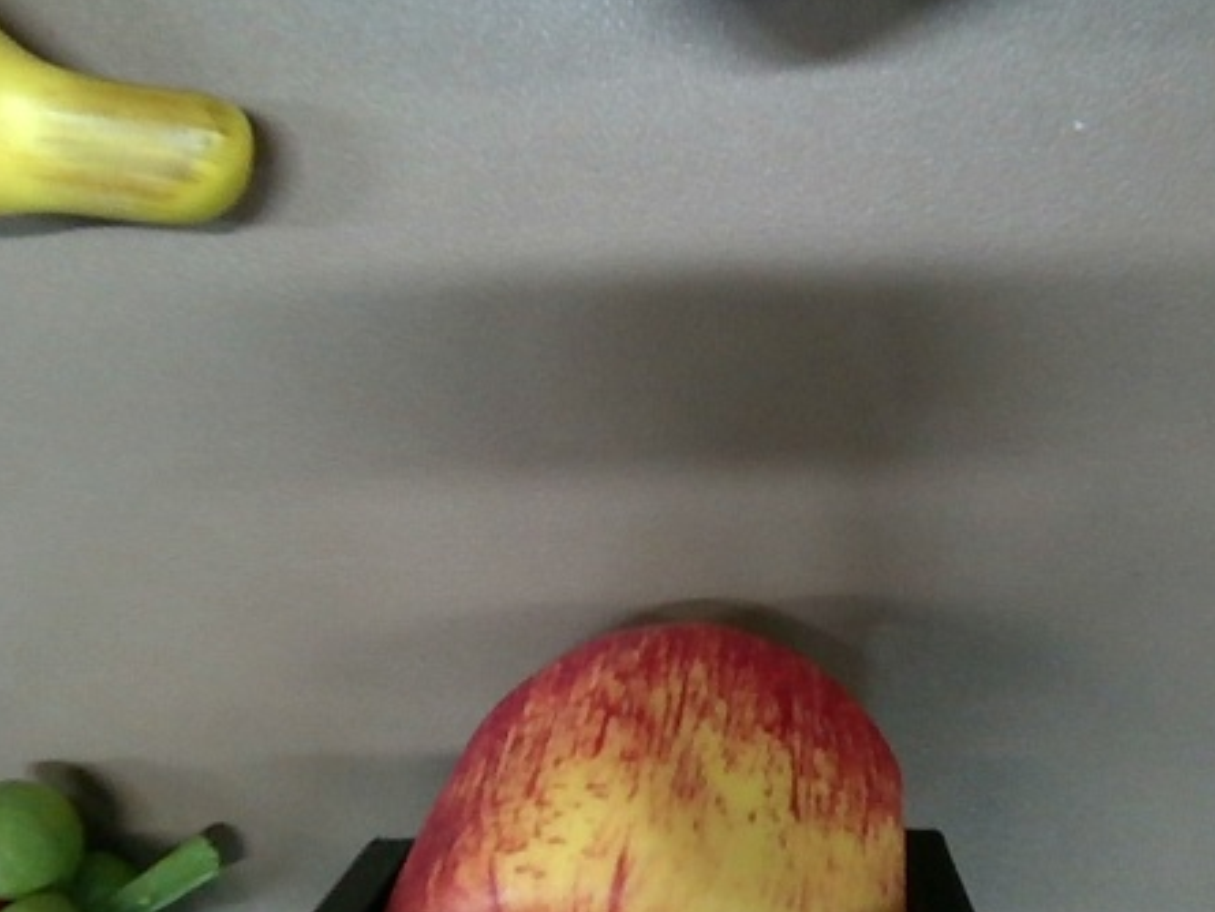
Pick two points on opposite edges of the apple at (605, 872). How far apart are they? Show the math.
Actual size ≈ 6.1 cm
Endpoints: (402, 872), (902, 872)
Size in pixels = 902 - 402 = 500 px
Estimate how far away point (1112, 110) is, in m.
0.138
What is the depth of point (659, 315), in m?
0.152
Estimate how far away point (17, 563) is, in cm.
17.2
